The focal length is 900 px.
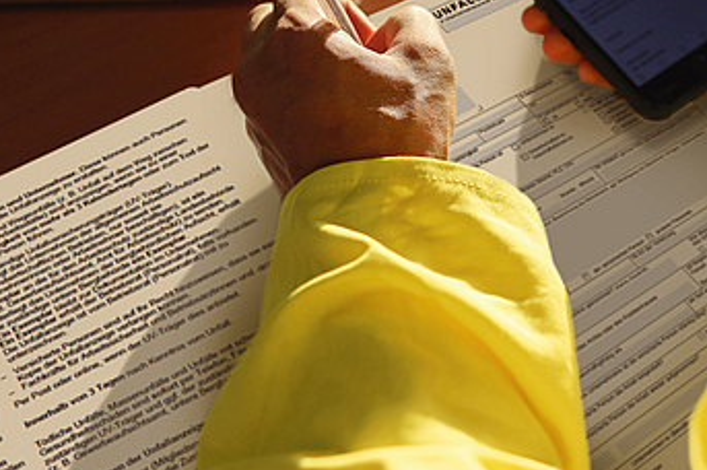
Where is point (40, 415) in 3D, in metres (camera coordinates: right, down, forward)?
(-0.14, 0.08, 0.44)

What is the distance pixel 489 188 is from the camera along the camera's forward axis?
1.30 feet

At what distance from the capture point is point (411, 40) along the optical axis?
0.47 m

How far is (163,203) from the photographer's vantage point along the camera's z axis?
0.50m

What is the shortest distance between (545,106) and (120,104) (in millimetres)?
252

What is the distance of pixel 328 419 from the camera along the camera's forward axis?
33cm

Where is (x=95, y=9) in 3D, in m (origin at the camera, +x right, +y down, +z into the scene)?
(-0.16, -0.15, 0.62)

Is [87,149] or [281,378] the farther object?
[87,149]

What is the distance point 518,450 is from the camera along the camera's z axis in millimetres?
324

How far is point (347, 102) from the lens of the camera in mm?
433

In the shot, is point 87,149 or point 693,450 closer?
point 693,450

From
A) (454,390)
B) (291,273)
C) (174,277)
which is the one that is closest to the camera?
(454,390)

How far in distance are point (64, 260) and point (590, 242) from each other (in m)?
0.26

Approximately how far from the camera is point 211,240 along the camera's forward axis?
479 millimetres

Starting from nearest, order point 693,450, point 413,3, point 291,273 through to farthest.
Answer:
1. point 693,450
2. point 291,273
3. point 413,3

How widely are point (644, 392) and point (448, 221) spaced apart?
12cm

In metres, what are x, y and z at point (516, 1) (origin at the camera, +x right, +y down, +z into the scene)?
(0.10, -0.15, 0.55)

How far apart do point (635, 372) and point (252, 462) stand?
0.18m

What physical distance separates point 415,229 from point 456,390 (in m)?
0.08

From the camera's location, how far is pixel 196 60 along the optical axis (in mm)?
579

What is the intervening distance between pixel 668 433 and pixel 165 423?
225 millimetres

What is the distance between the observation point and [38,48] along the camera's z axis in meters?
0.60

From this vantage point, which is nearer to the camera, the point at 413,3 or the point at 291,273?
the point at 291,273
